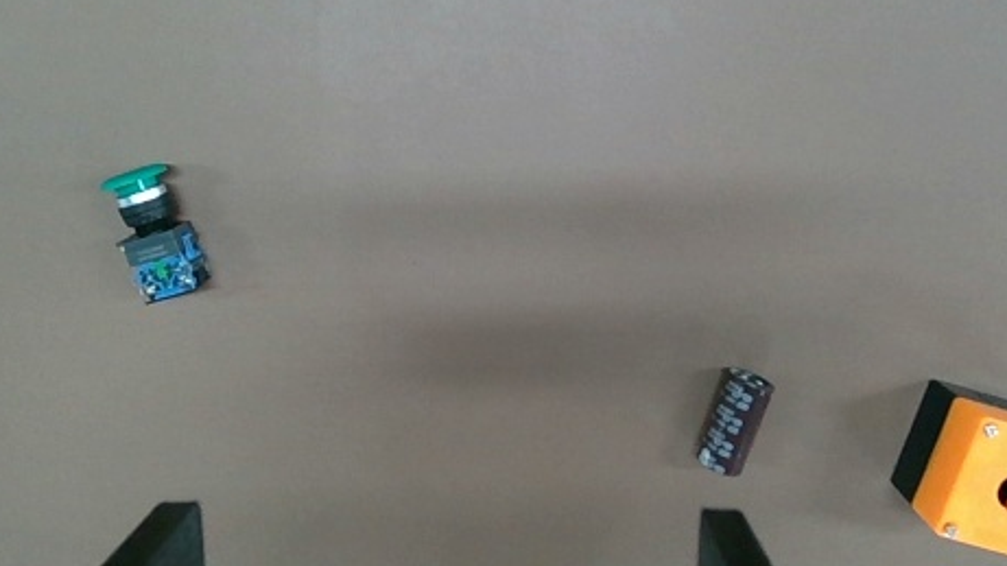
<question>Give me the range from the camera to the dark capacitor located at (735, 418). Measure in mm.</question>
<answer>The distance from the camera to the dark capacitor located at (735, 418) is 517 millimetres.</answer>
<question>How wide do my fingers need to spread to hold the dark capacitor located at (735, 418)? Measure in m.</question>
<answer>For the dark capacitor located at (735, 418), the width is 0.032 metres.</answer>
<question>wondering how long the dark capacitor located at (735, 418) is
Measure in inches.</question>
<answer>The physical length of the dark capacitor located at (735, 418) comes to roughly 2.6 inches.</answer>
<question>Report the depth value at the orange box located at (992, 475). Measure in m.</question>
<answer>In this image, the depth of the orange box located at (992, 475) is roughly 0.490 metres.</answer>
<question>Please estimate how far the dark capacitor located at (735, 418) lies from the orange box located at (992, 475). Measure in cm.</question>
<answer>Taking depth into account, the dark capacitor located at (735, 418) and the orange box located at (992, 475) are 14.9 centimetres apart.</answer>
